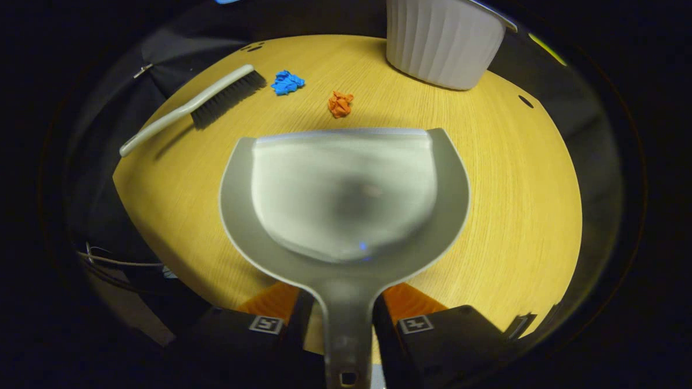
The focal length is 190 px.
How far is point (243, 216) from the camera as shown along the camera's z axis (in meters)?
0.142

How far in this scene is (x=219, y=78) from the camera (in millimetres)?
286

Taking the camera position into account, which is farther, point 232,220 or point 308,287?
point 232,220

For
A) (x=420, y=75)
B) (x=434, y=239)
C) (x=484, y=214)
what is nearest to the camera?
(x=434, y=239)

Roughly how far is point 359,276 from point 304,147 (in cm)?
14.3

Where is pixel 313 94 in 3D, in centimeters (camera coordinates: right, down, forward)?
(-4.4, -15.7, 22.1)

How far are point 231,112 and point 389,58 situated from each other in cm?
28.4

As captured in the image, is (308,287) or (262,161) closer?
(308,287)

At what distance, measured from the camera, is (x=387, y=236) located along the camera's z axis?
0.149 metres

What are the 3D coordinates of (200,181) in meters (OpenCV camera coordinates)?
(-0.177, -0.018, 0.175)

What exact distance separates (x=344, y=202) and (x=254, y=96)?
0.246 metres

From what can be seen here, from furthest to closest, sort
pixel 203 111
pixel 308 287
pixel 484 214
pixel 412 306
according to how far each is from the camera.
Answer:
1. pixel 203 111
2. pixel 484 214
3. pixel 308 287
4. pixel 412 306

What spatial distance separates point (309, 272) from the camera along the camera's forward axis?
0.412 feet

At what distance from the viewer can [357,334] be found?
0.082 meters

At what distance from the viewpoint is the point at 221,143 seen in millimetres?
195

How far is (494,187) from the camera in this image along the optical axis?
0.161 meters

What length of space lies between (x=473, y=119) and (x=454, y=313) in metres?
0.265

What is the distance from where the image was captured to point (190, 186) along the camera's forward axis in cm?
17.3

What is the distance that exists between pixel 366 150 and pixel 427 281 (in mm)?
148

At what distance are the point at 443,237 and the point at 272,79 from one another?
0.354 meters

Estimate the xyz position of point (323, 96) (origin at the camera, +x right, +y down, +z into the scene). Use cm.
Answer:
(-2.9, -15.2, 21.9)

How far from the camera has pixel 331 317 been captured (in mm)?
91
